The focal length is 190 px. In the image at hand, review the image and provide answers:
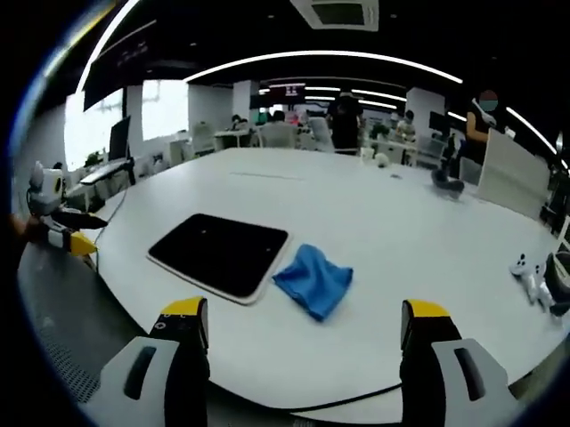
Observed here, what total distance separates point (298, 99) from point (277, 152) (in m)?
2.046

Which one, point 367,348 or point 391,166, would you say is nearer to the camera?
point 367,348

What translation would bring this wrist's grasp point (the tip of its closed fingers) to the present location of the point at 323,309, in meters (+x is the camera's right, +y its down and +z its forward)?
(0.018, 0.039, 0.050)

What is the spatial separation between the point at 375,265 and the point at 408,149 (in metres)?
2.774

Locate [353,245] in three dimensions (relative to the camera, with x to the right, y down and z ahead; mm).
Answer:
(97, 46, 304)

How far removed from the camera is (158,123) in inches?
141.77

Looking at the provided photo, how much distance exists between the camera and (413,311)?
0.078 m

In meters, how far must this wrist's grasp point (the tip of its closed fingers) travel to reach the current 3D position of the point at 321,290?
0.075

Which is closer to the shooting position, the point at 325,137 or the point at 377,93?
the point at 325,137

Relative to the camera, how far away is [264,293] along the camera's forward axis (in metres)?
0.215

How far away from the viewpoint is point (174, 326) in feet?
0.211

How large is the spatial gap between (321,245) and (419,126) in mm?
5181

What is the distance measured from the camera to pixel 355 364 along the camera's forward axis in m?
0.134

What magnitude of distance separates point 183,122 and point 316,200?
19.380 feet

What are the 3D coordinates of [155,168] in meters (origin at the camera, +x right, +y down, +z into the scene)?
(-3.421, -1.207, 3.557)

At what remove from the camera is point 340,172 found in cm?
71.4

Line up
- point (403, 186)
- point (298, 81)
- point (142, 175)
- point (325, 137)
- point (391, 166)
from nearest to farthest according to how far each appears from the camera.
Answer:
point (403, 186), point (391, 166), point (325, 137), point (142, 175), point (298, 81)

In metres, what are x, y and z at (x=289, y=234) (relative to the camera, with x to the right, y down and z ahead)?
(-0.011, 0.028, 0.321)

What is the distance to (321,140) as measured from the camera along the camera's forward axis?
192.5 cm

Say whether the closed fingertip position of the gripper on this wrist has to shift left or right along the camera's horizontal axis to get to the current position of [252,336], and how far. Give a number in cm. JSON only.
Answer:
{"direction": "left", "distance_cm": 5.5}

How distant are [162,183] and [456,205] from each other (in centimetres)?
109.5

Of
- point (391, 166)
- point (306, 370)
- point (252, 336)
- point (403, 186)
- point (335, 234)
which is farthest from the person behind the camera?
point (391, 166)

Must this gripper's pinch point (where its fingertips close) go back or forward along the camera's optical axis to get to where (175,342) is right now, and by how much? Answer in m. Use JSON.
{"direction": "back", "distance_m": 0.074}

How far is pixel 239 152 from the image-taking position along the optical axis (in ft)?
3.552

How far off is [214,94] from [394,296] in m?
7.066

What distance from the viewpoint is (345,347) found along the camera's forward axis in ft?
0.498

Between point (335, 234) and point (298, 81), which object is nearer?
point (335, 234)
